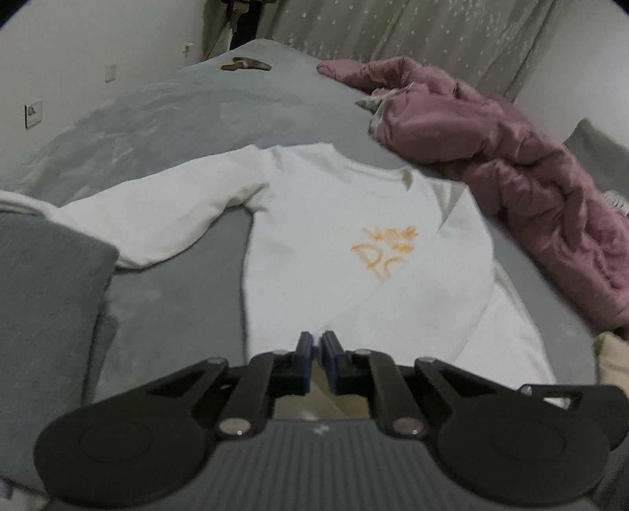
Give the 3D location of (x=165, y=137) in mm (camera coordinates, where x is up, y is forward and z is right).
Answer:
(164, 298, -193)

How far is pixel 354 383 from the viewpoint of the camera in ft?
0.31

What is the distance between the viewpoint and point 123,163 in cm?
24.4

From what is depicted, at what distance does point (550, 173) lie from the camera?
1.345 ft

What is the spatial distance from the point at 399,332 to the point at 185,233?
0.18 meters

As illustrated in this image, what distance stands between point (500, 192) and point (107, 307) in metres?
0.61

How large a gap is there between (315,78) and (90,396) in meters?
1.07

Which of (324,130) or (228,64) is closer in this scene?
(324,130)

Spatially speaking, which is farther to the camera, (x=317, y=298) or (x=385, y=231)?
(x=385, y=231)

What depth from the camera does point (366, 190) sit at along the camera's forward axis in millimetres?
377

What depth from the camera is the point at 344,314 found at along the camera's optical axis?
218mm

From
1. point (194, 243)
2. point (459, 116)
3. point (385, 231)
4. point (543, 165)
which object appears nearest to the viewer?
point (194, 243)

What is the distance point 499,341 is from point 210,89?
2.031 ft

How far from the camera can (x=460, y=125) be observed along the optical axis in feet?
1.55

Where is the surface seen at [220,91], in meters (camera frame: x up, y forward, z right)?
(0.342, 0.463, -0.195)

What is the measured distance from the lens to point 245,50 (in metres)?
0.90

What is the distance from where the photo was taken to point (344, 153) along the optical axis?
1.495 ft

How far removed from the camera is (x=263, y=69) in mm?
744

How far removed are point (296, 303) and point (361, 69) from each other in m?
1.04

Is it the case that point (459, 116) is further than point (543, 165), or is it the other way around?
point (459, 116)

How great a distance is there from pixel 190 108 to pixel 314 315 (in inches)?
14.84

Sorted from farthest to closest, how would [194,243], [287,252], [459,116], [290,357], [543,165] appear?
1. [459,116]
2. [543,165]
3. [287,252]
4. [194,243]
5. [290,357]

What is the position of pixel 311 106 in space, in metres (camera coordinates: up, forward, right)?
(0.366, 0.586, -0.024)
